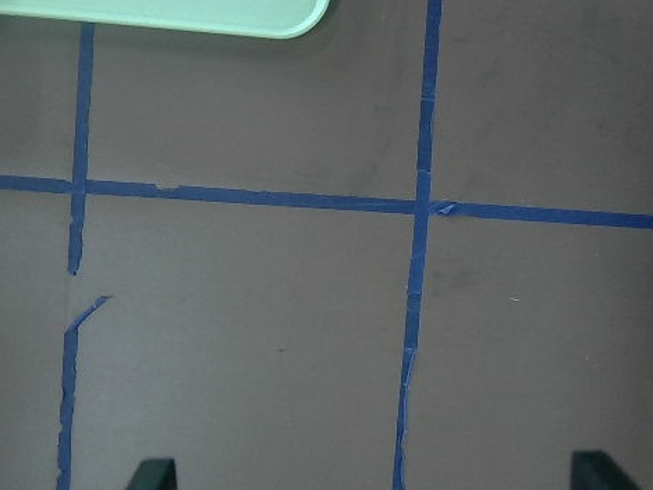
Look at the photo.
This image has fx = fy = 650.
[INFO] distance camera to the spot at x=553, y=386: 18 inches.
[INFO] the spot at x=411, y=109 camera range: 18 inches.
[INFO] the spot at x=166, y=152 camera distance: 18 inches.
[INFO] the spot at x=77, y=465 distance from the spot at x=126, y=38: 12 inches.
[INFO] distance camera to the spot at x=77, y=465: 18 inches.
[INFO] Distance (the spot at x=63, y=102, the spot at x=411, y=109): 10 inches.
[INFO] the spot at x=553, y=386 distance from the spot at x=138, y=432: 12 inches.
